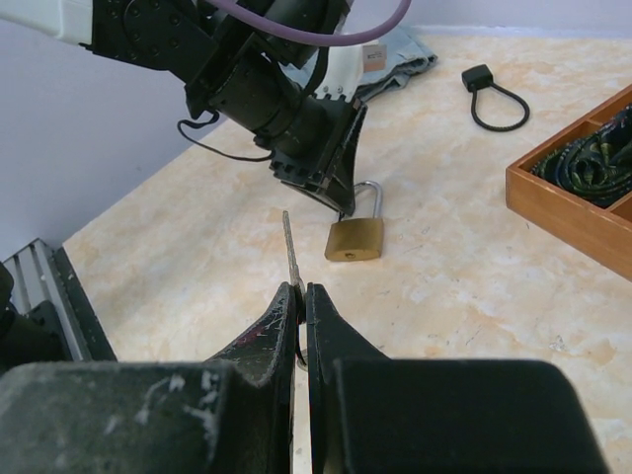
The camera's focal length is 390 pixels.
Distance from the spot at (473, 74) to the spot at (611, 342) in cm? -> ~38.6 cm
So how far is the spot at (229, 196) from the spot at (517, 171) in cm? -> ~37.2 cm
What's the distance to the spot at (473, 74) from the camera position in cm? -> ~51.5 cm
Compared with the spot at (229, 196), is the spot at (312, 215) farther from the camera? Return a boolean. -> false
